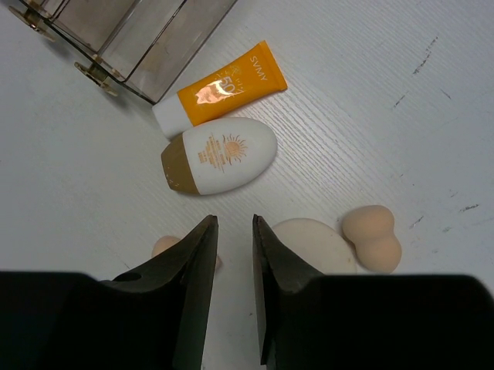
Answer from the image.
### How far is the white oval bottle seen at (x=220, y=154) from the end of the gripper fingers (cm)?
11.2 cm

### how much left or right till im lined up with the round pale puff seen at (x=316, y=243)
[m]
0.066 m to the right

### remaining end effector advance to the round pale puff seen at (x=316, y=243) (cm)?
4.7 cm

